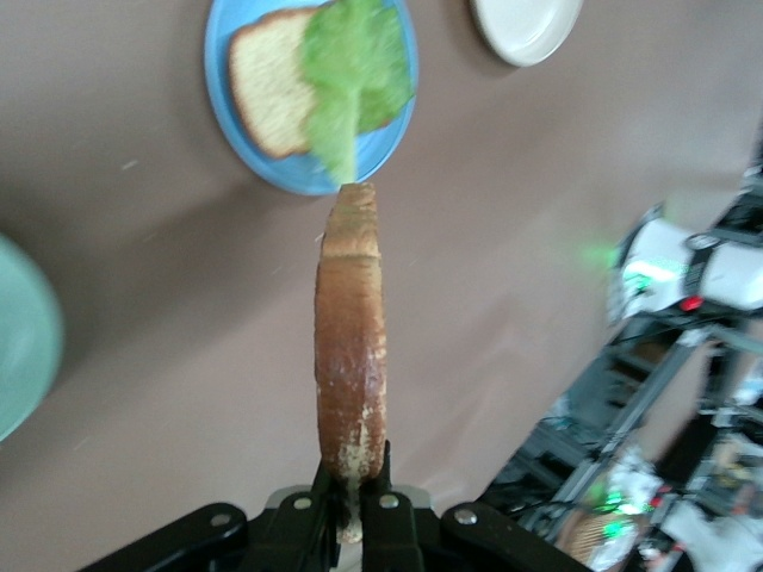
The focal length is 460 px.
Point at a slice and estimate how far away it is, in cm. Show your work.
Position in the image: (274, 100)
Endpoints: (231, 81), (308, 83)
Apparent span = √((308 - 231)² + (83 - 81)²) = 77 px
True span ≈ 6.3 cm
Distance = focal length · true span / apparent span = 460 · 6.3 / 77 = 37.6 cm
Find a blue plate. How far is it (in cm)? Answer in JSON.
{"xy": [298, 173], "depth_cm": 41.0}
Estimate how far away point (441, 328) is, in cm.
64.4
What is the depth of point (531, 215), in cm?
69.0
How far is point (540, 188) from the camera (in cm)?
68.3
